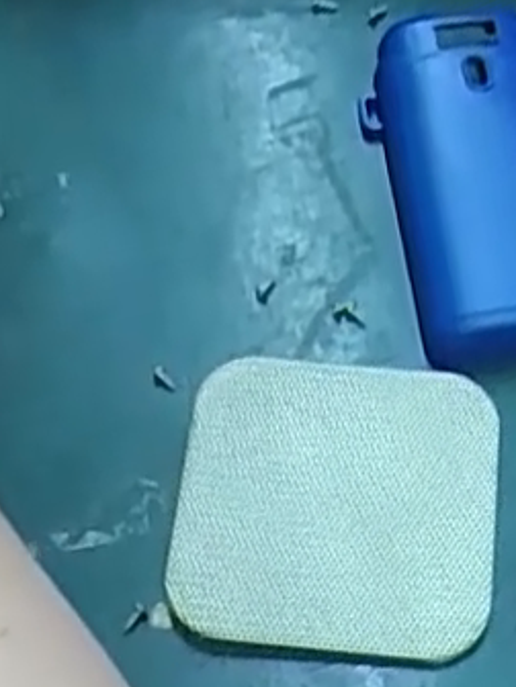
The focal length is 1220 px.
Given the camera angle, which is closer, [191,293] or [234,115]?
[191,293]

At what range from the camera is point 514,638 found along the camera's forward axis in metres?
0.235

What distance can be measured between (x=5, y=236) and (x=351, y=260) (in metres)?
0.080

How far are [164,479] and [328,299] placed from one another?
58 mm

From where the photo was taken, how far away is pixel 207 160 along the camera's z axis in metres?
0.301

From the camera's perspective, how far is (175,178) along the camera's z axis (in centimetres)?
29.8

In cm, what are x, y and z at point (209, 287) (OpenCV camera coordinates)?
(-1.0, -1.2, 27.9)

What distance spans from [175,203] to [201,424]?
59mm

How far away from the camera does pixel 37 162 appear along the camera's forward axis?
0.307m

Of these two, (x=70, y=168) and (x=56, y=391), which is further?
(x=70, y=168)

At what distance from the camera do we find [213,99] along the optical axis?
310 millimetres

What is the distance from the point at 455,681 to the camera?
233 millimetres

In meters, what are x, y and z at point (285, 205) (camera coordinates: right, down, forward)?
(0.007, -0.032, 0.296)

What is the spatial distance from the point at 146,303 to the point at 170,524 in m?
0.053

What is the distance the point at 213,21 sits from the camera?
0.325 m

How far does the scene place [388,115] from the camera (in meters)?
0.305

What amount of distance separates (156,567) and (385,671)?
5.1cm

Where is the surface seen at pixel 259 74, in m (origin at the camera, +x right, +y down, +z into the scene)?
(0.001, -0.065, 0.313)

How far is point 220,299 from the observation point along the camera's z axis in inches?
10.95

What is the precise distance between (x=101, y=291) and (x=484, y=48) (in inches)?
4.25
